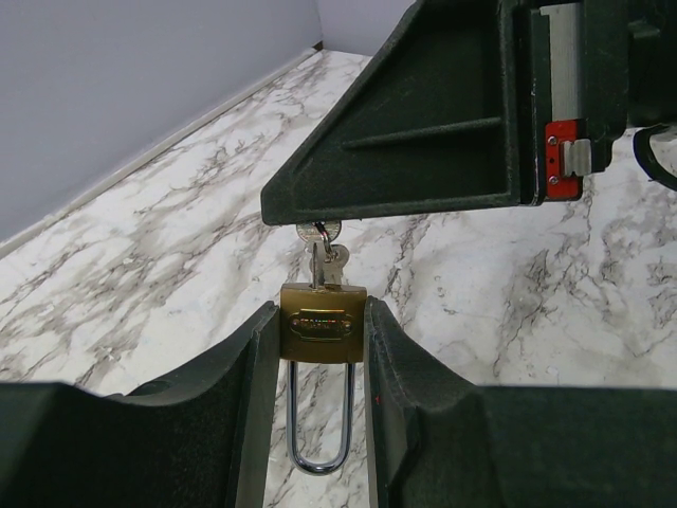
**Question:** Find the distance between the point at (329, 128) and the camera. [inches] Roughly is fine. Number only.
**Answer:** 5

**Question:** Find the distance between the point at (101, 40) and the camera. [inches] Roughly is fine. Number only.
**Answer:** 20

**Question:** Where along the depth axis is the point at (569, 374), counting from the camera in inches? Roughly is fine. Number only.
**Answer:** 11

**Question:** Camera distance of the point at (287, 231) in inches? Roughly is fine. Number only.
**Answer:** 17

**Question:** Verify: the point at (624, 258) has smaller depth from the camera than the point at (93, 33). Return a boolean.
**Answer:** true

